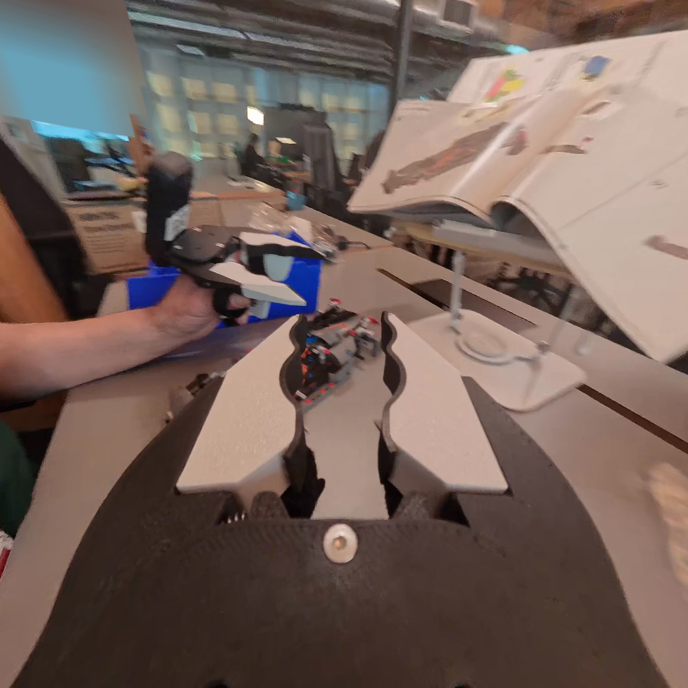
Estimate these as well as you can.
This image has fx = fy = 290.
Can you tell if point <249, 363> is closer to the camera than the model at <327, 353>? yep
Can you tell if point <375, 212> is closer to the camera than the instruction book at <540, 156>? nope
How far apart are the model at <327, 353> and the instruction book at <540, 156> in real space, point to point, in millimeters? about 316 millimeters
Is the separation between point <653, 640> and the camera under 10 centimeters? nope
